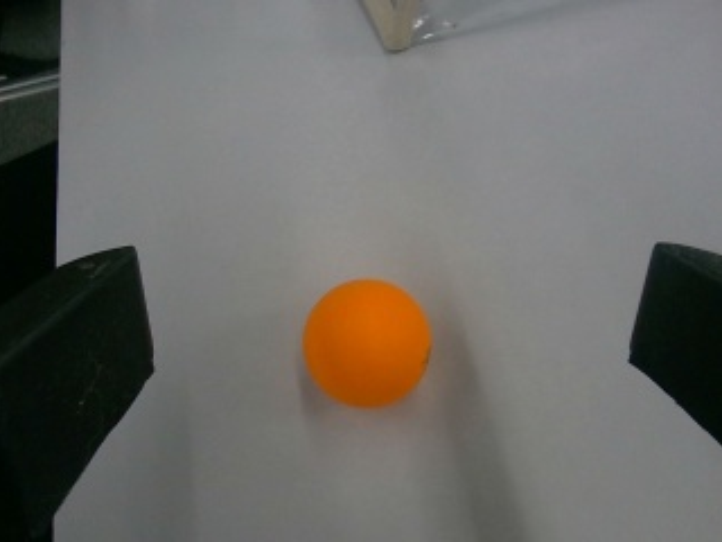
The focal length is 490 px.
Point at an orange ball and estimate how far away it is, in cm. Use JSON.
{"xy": [368, 328], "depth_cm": 14.2}
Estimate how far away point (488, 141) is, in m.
0.208
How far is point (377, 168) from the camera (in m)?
0.207
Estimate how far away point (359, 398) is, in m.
0.147
